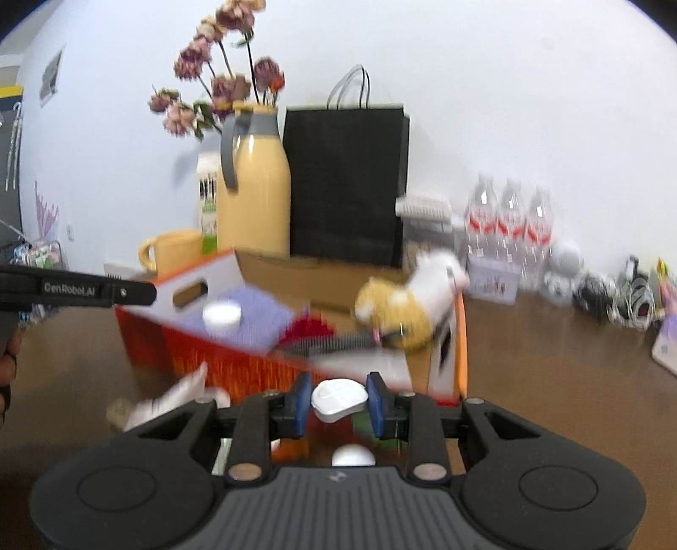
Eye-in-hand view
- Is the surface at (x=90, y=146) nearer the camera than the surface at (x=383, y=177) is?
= no
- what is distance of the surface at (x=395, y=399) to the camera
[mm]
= 103
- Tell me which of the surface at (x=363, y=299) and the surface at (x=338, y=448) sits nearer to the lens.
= surface at (x=338, y=448)
